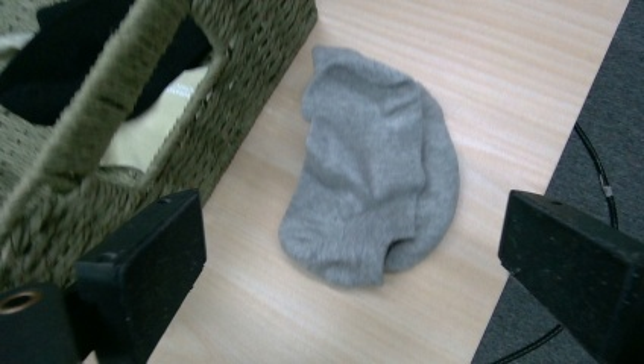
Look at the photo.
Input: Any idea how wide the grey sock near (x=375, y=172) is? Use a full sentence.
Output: A grasp on the grey sock near (x=375, y=172) requires a jaw opening of about 9.6 centimeters.
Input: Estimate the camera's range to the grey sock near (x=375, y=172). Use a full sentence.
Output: Along the camera's viewing axis, the grey sock near (x=375, y=172) is 20.3 centimeters out.
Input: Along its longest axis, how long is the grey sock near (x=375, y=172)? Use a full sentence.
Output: Measured end to end, the grey sock near (x=375, y=172) is approximately 13.9 centimeters.
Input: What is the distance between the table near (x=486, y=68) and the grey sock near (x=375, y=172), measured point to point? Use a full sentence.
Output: The distance of the table near (x=486, y=68) from the grey sock near (x=375, y=172) is about 10.8 centimeters.
